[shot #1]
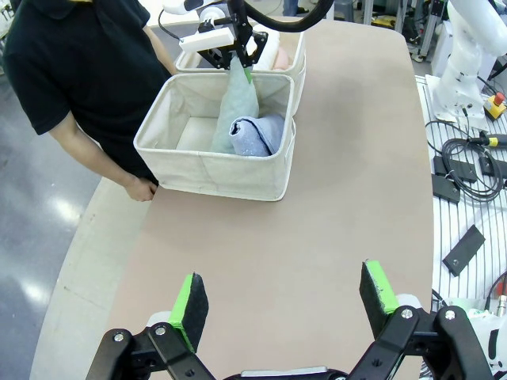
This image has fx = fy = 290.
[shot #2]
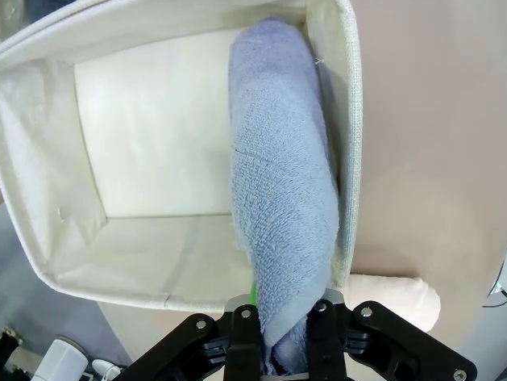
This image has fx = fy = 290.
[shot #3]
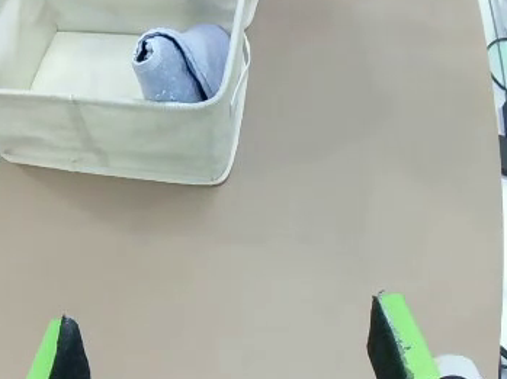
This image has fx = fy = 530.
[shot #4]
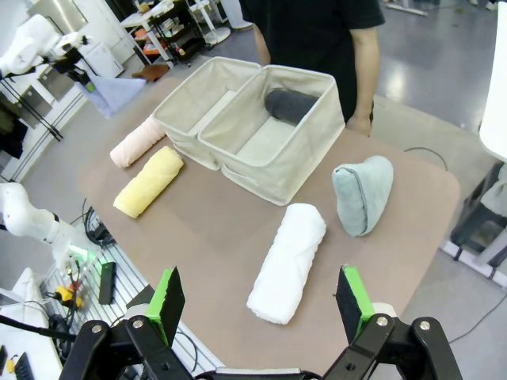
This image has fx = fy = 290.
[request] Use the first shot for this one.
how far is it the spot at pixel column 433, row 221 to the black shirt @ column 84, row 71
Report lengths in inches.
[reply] 32.2
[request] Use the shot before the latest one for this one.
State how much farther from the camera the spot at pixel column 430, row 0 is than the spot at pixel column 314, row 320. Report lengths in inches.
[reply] 8.0
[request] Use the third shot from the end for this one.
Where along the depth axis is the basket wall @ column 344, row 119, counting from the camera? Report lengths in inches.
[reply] 6.2
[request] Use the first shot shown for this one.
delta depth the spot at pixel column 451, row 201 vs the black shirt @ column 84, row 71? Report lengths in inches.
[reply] 5.2
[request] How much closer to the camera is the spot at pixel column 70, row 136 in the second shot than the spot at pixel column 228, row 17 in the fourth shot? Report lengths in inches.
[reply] 106.7
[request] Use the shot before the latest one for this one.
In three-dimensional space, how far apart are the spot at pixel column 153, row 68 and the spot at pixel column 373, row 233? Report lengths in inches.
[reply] 11.1
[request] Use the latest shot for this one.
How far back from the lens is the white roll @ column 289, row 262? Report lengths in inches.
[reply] 19.0
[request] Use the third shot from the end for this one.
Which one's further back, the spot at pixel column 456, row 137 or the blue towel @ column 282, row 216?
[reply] spot at pixel column 456, row 137
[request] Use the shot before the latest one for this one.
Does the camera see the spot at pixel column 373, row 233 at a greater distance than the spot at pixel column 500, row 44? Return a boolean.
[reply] False
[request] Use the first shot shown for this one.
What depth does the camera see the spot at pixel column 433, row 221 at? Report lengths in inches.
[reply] 19.9
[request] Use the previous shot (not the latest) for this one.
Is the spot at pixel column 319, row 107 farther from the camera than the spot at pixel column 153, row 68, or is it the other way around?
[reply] spot at pixel column 319, row 107
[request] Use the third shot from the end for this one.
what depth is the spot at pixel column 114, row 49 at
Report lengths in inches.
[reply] 9.9
